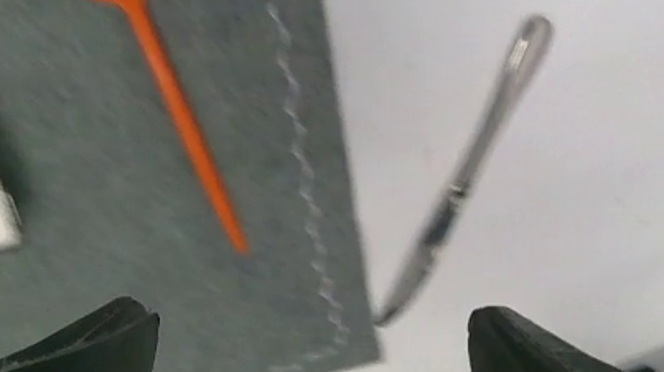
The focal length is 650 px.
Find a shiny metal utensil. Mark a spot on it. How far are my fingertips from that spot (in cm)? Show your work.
Where the fingertips would meet: at (309, 315), depth ~ 14.9 cm
Shiny metal utensil: at (531, 41), depth ~ 32.3 cm
Forward = object depth - fingertip depth = 32.3 - 14.9 = 17.4 cm
Right of the fingertips ~ 10.8 cm
Down from the fingertips ~ -11.5 cm
Total distance = sqrt(forward**2 + right**2 + down**2) = sqrt(17.4**2 + 10.8**2 + (-11.5)**2) = 23.5 cm
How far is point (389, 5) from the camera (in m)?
0.295
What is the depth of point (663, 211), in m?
0.402
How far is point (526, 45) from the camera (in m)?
0.323
